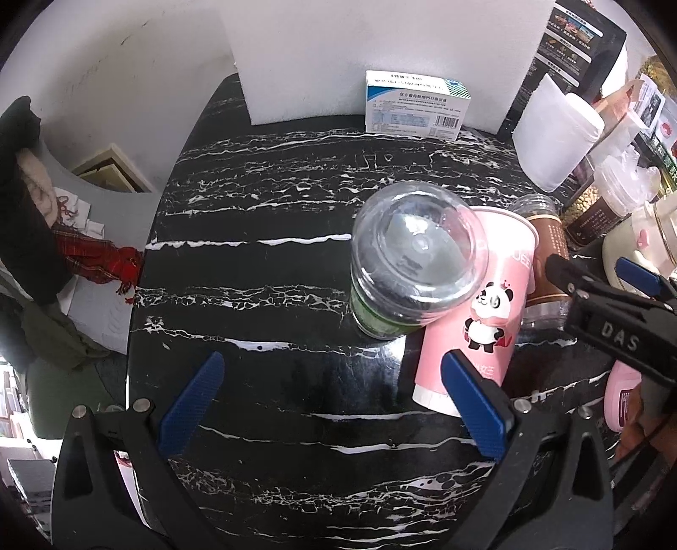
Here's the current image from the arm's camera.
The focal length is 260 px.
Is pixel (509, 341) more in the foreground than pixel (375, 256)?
no
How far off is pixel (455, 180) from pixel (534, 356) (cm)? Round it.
The segment joining pixel (534, 356) and pixel (455, 180) has a length of 21 centimetres.
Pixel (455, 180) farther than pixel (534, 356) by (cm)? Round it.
Subtracting the depth of pixel (534, 356) from that of pixel (455, 180) gives 7 centimetres.
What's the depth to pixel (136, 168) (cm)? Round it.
Pixel (136, 168) appears at a camera distance of 62 centimetres.
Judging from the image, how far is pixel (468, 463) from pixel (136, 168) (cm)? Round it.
Pixel (468, 463) and pixel (136, 168) are 102 centimetres apart.
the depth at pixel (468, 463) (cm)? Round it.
Measured from the camera, pixel (468, 463) is 16 centimetres away.
